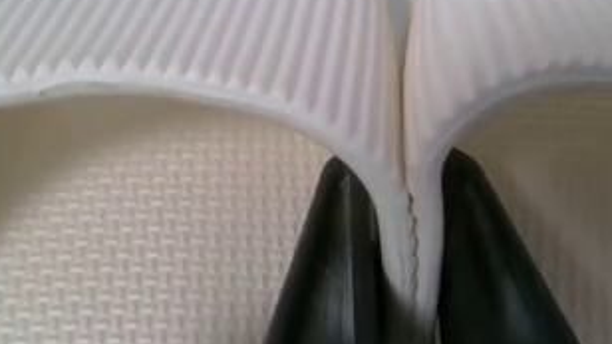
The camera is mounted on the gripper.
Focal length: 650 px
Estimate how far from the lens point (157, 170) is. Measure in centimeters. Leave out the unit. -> 15.4
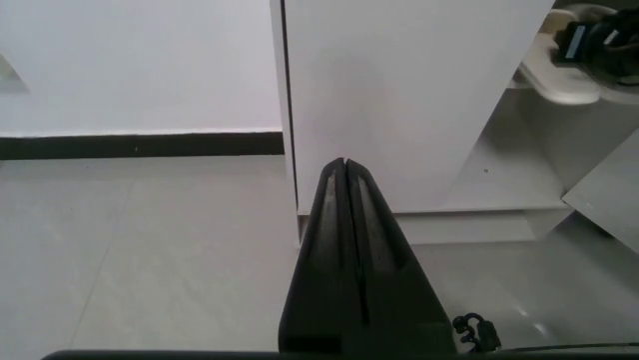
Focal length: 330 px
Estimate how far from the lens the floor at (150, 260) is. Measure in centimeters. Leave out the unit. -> 67.4
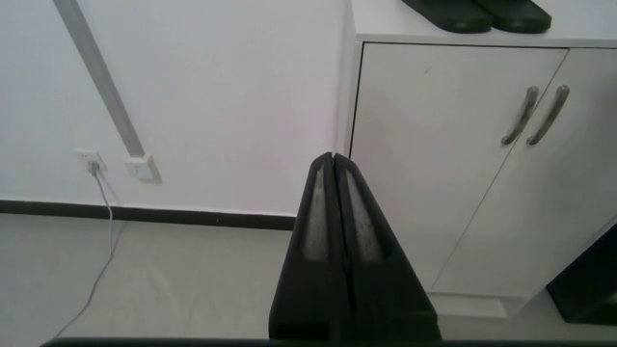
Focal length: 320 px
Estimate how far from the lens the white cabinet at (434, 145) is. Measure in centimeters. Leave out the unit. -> 51.6
